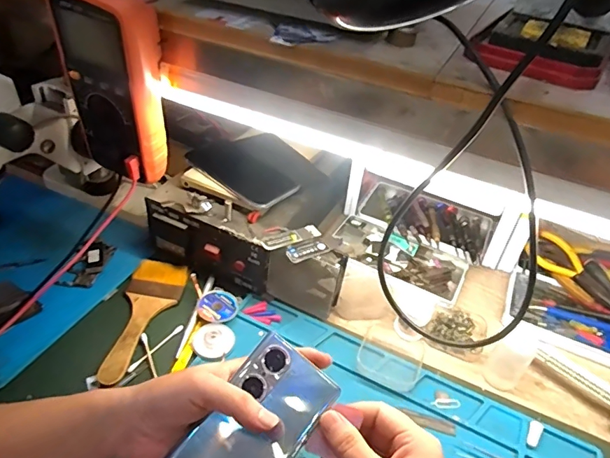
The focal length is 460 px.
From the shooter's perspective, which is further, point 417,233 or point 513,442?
point 417,233

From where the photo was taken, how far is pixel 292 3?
1.167 feet

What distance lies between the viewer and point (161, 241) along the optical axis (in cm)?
54.3

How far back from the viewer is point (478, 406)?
44.9cm

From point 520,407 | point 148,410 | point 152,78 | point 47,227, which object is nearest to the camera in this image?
point 148,410

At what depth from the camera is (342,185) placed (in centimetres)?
63.8

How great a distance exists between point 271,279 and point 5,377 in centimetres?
27.3

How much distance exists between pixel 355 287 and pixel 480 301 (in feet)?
0.51

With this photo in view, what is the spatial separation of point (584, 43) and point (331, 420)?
1.116ft

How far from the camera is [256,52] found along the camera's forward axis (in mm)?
367

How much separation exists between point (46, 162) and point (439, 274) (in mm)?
591

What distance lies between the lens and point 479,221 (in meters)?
0.68

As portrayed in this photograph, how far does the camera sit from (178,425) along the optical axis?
32.9 cm

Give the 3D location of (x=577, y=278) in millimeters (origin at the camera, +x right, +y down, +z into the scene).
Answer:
(335, 61, 569)

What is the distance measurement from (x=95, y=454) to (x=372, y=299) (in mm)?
328

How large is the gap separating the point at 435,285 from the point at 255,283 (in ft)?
0.75

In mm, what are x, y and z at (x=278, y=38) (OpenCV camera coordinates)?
(-20, -145, 347)

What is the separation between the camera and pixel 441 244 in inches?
24.21

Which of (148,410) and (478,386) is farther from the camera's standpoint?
(478,386)

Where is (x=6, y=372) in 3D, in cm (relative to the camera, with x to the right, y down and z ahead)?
(-28.3, 13.7, 42.9)

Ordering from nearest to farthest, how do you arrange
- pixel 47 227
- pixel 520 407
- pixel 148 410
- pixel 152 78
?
pixel 148 410, pixel 152 78, pixel 520 407, pixel 47 227

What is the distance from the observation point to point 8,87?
414mm
